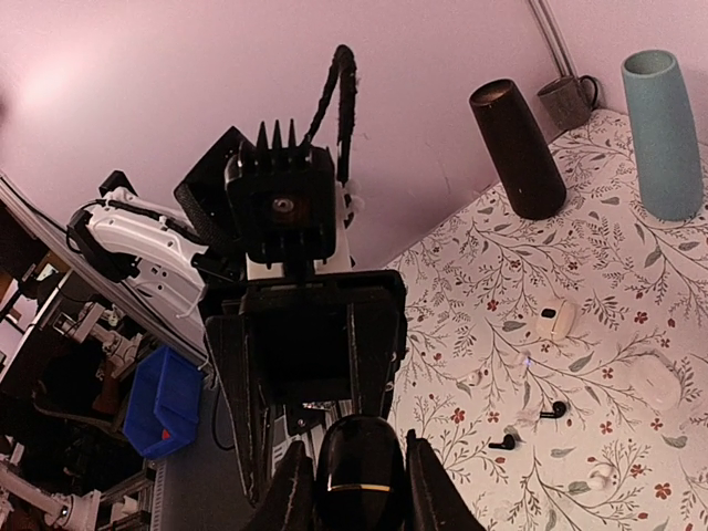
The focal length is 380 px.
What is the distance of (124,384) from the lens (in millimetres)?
1215

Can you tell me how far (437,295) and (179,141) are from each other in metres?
0.506

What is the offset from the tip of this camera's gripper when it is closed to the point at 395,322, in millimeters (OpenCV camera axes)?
(16, -27, 69)

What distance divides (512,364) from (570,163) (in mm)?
391

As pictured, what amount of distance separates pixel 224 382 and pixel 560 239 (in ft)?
1.668

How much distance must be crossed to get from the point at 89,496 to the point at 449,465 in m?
0.963

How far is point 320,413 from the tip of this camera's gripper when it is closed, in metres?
0.493

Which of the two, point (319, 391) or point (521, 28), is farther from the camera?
point (521, 28)

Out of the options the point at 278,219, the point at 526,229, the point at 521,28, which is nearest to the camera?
the point at 278,219

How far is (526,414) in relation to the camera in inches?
14.52

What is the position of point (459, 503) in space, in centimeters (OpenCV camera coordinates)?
(2.0, 4.6, 6.1)

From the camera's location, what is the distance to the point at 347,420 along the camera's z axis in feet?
0.308

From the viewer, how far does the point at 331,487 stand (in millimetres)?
73

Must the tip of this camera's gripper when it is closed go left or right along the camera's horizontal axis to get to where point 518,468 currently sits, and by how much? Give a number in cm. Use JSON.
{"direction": "right", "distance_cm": 17.0}

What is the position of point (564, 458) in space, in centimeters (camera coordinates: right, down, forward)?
(21.2, 19.8, 30.7)

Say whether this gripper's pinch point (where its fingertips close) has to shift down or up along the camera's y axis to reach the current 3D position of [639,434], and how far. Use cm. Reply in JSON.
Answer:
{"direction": "down", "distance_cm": 11.5}

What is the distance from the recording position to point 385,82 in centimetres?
60.8

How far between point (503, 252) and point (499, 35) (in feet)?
1.383

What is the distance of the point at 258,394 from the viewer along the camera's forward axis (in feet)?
0.475

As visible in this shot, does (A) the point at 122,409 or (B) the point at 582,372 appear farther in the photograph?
(A) the point at 122,409

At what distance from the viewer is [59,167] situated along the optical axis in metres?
0.539

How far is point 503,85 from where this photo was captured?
17.48 inches

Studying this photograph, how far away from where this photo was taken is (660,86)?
27.3cm

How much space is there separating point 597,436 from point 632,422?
0.128 feet

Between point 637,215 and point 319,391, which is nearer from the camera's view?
point 319,391

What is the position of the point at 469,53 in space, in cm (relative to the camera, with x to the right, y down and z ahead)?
(21.1, -38.9, 60.4)

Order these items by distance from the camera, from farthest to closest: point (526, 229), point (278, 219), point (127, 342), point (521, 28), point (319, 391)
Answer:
point (127, 342) → point (521, 28) → point (526, 229) → point (319, 391) → point (278, 219)
